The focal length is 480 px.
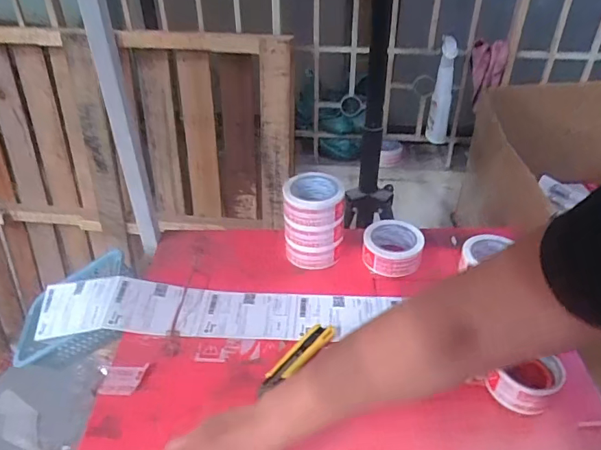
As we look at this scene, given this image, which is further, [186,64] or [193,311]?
[186,64]

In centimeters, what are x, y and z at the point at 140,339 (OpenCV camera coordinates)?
(-25.1, 18.1, 75.5)

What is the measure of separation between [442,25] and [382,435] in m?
1.191

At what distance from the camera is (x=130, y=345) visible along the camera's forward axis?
29.29 inches

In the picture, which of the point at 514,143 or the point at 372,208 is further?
the point at 514,143

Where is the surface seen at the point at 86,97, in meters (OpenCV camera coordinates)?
(-0.552, -0.330, 1.253)

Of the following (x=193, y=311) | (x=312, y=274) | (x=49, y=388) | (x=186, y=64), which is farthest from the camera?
(x=49, y=388)

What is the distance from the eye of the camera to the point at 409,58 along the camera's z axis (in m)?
1.279

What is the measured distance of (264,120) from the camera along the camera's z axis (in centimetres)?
126.6

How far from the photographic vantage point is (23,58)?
4.192 feet

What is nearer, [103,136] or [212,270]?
[212,270]

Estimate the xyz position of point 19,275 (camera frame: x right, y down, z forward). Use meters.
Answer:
(-0.947, 0.170, 1.627)

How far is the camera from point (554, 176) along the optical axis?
4.298 feet

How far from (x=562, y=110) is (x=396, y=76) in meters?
0.452

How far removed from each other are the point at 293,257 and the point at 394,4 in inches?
33.55

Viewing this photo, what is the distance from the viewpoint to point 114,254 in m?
0.869

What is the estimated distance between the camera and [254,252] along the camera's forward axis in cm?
90.5

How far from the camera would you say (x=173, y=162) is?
4.514 feet

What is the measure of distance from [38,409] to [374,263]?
1334mm

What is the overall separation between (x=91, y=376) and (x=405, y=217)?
1190 mm

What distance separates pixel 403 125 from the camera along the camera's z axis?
1445mm

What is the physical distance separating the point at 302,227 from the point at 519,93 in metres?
0.809

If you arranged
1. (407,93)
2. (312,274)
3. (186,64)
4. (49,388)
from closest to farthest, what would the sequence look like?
(312,274) < (186,64) < (407,93) < (49,388)
